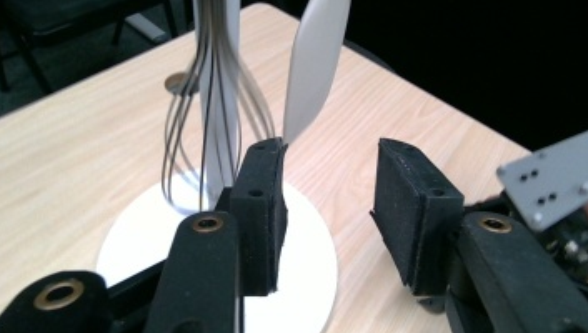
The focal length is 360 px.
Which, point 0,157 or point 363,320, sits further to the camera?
point 0,157

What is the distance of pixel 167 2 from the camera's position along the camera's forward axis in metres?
1.117

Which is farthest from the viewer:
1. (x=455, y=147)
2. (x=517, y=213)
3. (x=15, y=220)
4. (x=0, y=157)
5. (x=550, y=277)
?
(x=455, y=147)

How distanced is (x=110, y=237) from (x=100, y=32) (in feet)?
4.932

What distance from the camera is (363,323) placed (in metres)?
0.317

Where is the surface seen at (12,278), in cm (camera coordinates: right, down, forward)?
(-23.1, 9.2, 30.0)

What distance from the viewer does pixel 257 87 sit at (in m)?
0.485

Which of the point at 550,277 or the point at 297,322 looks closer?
the point at 550,277

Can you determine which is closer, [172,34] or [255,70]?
[255,70]

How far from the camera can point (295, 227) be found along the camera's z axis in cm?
35.4

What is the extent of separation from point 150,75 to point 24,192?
0.675ft

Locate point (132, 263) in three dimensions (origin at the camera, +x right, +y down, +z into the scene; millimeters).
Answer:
(-138, 83, 310)

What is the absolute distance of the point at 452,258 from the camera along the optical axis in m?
0.079

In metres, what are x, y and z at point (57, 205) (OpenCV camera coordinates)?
(-0.224, 0.037, 0.346)

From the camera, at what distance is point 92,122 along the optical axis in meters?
0.414

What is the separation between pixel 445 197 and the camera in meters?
0.078

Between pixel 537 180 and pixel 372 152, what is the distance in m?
0.227

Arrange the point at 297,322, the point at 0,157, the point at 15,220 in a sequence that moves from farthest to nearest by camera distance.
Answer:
1. the point at 0,157
2. the point at 15,220
3. the point at 297,322

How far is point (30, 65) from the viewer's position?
2.922ft

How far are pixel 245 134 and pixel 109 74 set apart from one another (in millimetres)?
200

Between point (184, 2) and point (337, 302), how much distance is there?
174.1 cm

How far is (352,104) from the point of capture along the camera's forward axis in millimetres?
502

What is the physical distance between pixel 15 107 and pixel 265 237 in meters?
1.455
